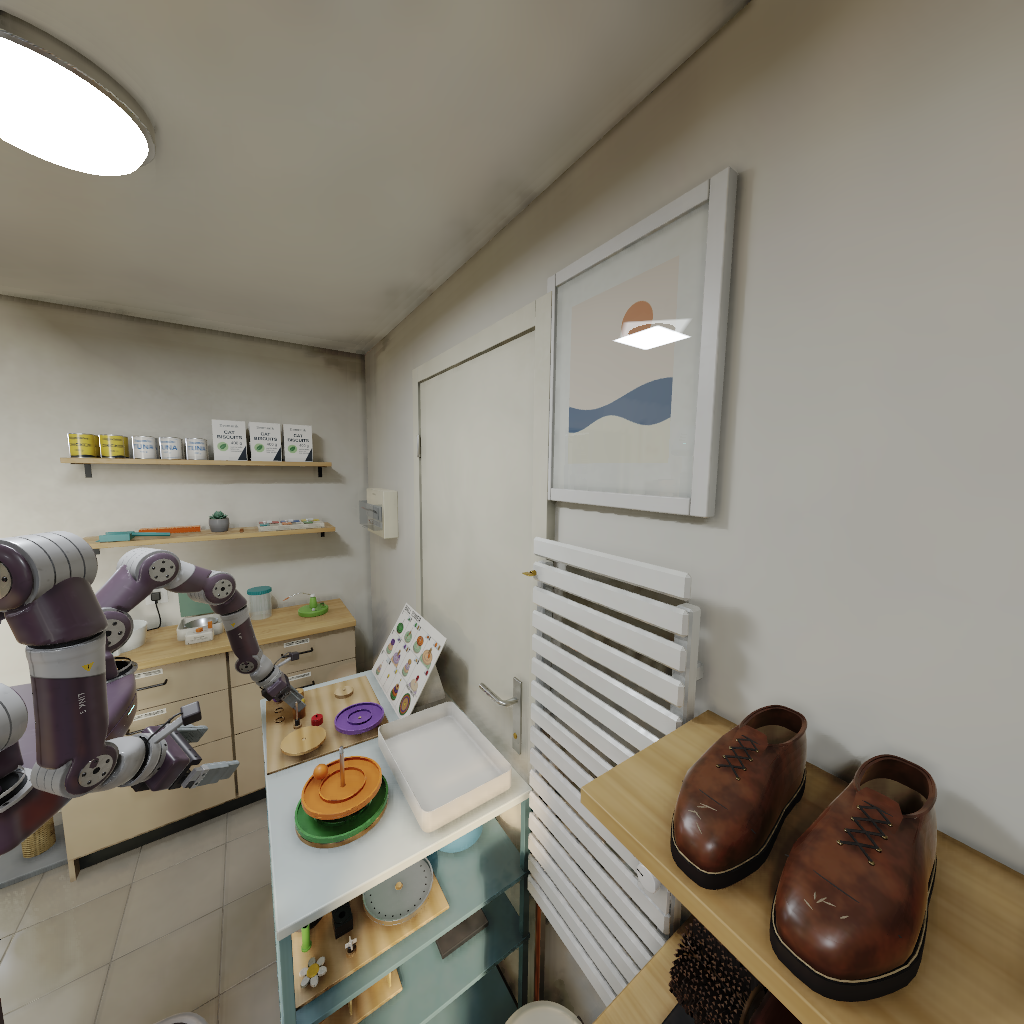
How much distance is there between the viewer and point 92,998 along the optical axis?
48.09 inches

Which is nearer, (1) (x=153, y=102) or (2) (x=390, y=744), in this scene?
(1) (x=153, y=102)

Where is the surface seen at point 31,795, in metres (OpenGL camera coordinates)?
(-0.703, -0.415, -0.574)

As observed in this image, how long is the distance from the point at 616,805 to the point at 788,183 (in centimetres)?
84.6

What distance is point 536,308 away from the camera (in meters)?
0.952

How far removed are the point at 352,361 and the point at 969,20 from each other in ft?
7.915

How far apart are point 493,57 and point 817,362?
711 mm

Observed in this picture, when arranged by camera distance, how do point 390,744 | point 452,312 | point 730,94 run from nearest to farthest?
point 730,94 → point 390,744 → point 452,312

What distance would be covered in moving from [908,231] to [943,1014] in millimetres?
722

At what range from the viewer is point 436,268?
1326 mm

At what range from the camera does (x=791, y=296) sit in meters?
0.540

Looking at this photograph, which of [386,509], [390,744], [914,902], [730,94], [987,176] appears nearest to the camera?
[914,902]

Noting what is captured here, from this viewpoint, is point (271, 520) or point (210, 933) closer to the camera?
point (210, 933)

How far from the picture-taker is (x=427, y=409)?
1.562 meters

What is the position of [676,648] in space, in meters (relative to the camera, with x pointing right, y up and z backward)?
(0.265, -0.220, -0.632)

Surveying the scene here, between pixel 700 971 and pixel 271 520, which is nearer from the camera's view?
pixel 700 971

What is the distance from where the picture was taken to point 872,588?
48.5 cm

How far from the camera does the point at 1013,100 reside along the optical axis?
0.380 metres

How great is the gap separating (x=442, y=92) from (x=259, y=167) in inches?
19.00

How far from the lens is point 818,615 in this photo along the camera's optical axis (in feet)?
1.749

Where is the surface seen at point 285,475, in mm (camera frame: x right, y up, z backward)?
(-1260, 203, -2182)

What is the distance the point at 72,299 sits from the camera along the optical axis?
1609 millimetres

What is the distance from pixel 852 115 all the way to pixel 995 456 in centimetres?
44.1
